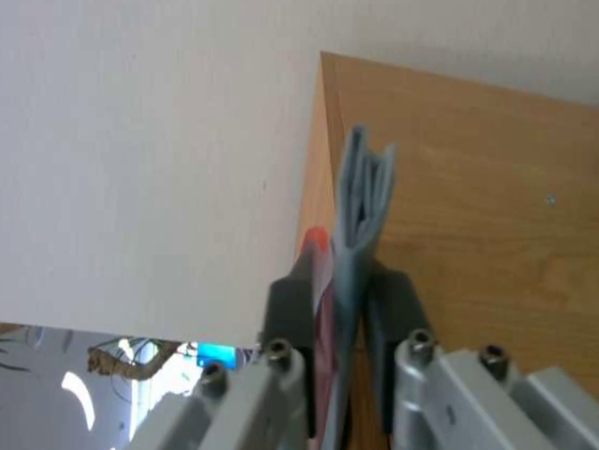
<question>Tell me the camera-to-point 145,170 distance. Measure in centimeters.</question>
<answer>46.2 centimetres</answer>
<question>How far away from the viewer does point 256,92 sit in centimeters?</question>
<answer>41.8 centimetres</answer>
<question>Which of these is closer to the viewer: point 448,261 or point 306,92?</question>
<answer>Point 448,261</answer>
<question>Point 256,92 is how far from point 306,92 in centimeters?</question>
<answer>6.0 centimetres</answer>
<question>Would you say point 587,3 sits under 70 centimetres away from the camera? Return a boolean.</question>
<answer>True</answer>
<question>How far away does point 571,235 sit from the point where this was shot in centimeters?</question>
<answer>20.5 centimetres</answer>
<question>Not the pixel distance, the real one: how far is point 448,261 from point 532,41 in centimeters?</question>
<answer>34.0 centimetres</answer>
